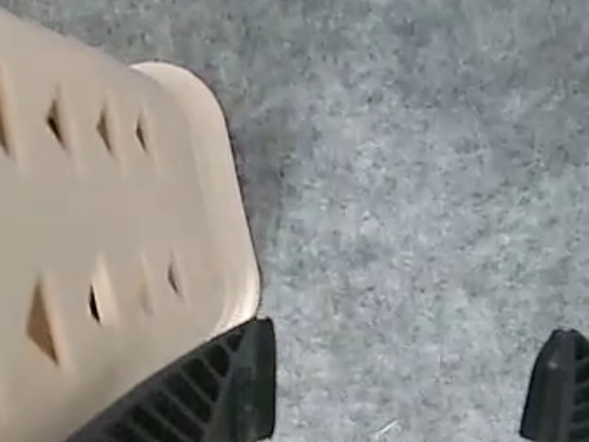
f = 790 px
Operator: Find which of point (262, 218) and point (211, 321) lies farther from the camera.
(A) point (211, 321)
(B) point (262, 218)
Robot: (B)
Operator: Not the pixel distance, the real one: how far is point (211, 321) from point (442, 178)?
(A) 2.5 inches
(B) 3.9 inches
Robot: (A)
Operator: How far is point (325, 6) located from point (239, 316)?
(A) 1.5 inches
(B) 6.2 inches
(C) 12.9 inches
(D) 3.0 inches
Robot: (D)
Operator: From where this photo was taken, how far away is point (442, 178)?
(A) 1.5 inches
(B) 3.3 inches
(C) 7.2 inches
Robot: (C)
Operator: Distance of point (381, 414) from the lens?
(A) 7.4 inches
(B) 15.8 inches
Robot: (A)
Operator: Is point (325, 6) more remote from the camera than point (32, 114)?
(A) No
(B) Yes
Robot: (B)
